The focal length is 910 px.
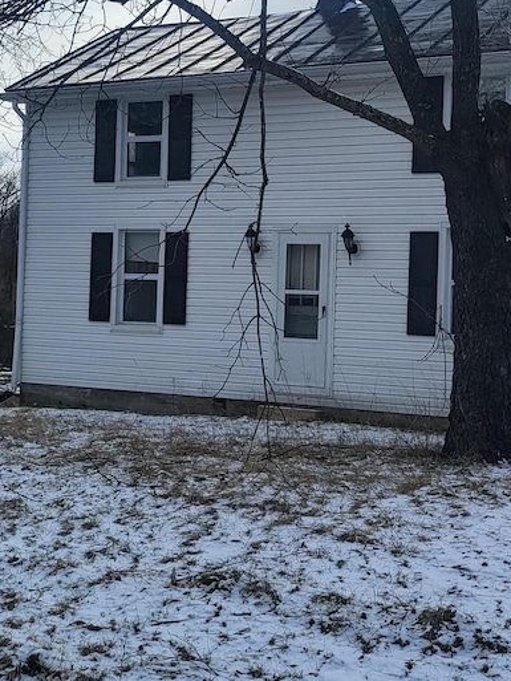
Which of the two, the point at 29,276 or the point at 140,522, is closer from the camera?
the point at 140,522

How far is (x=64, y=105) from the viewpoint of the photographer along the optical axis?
1421 centimetres

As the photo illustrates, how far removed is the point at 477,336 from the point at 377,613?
3.76m

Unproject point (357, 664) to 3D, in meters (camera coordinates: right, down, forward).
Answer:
(0.47, 1.46, 4.20)

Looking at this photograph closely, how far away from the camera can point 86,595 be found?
16.8 ft

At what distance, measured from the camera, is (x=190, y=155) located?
13198 mm

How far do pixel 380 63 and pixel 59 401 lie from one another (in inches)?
282

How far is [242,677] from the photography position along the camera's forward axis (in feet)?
13.5

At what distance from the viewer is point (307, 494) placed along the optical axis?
6.91m

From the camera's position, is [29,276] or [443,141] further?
[29,276]

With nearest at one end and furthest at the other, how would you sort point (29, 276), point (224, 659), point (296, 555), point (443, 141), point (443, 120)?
point (224, 659)
point (296, 555)
point (443, 141)
point (443, 120)
point (29, 276)

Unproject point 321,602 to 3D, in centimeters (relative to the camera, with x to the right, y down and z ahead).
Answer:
(35, 136, 484)

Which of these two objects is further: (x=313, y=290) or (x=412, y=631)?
(x=313, y=290)

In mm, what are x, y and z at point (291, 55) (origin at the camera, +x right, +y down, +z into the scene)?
(507, -4084, 12699)

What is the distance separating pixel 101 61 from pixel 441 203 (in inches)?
260

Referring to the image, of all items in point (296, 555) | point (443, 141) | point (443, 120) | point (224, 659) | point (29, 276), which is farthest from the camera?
point (29, 276)

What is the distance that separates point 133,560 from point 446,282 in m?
7.09

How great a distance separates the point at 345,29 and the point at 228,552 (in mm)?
9878

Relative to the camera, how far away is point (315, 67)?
11927 millimetres

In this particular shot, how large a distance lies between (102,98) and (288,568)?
10.1 m

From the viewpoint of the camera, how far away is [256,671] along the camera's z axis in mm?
4172

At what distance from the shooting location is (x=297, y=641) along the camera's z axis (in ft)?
14.6

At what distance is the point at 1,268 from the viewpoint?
3600cm
